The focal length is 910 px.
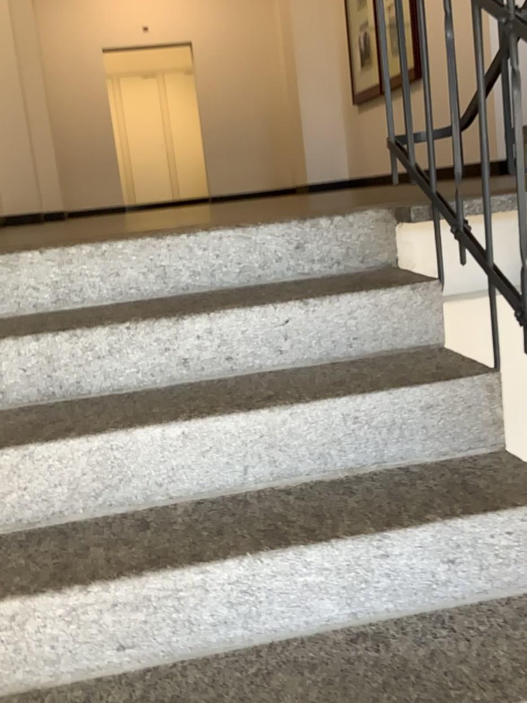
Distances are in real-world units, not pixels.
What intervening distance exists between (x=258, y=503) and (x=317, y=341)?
498 millimetres

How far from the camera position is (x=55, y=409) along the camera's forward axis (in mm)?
1879

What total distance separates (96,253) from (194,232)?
261mm

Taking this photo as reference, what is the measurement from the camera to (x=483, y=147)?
190 centimetres

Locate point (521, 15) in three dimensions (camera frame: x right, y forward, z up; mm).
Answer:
(474, 1659, 618)

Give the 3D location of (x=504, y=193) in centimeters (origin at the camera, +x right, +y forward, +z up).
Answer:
(59, 222, 39)

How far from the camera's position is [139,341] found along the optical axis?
6.52ft

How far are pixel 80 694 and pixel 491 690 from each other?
24.2 inches

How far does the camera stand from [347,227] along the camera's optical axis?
2352 millimetres

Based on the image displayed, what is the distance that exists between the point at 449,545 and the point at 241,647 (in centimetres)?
38

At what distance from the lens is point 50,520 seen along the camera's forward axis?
1.70 metres

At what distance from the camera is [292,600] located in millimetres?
1492

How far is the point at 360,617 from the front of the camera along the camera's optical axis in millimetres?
1525

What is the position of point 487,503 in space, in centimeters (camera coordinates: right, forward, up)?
(39, 158, -26)

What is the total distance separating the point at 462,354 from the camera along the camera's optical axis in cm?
228

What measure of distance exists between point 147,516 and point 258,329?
0.54m

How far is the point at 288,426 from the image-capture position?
5.76 feet
